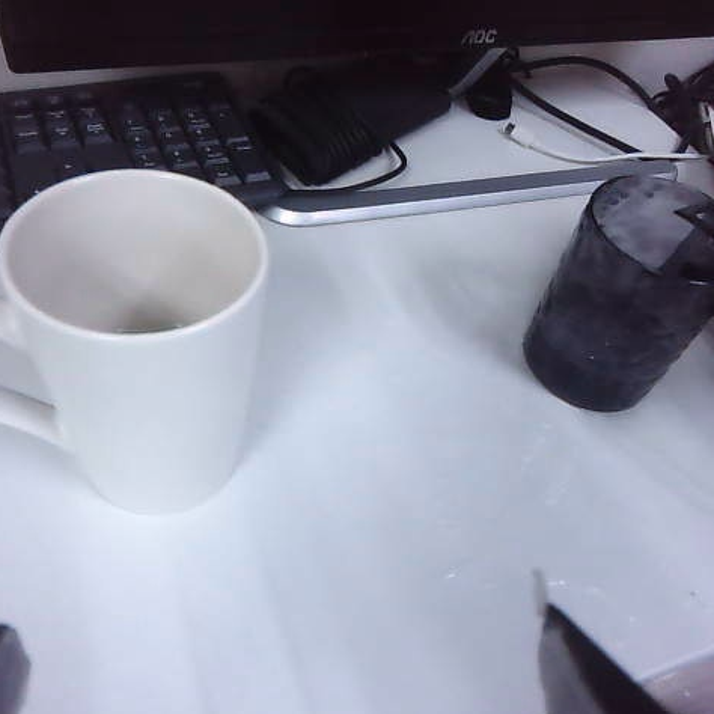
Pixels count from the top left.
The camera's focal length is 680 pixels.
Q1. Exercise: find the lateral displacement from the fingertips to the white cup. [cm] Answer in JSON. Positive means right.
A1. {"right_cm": -5.1}

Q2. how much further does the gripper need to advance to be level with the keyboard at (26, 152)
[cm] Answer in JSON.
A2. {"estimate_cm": 34.0}

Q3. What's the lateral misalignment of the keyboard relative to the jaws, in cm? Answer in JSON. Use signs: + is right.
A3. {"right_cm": -17.6}

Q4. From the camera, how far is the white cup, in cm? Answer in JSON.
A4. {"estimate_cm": 20.1}

